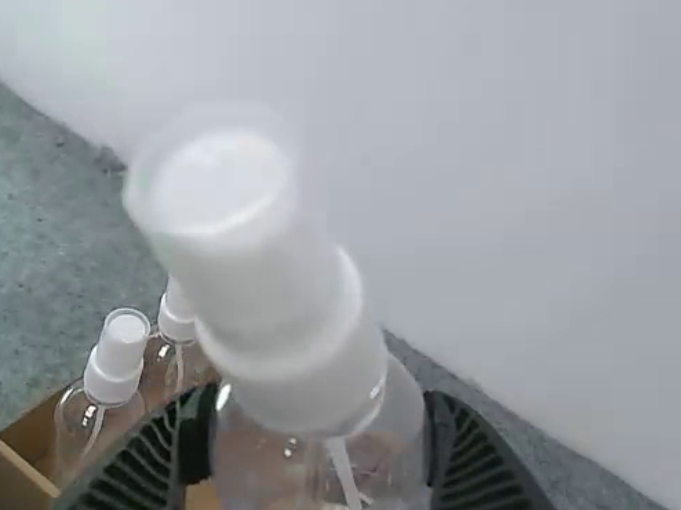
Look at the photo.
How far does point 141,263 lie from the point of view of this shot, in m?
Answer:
around 0.512 metres
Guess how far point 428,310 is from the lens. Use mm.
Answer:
around 544 millimetres
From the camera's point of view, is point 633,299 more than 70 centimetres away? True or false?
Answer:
false
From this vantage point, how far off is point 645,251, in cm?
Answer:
around 44.8 centimetres
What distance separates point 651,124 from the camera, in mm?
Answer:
around 419 millimetres
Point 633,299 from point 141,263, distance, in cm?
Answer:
around 38.4 centimetres
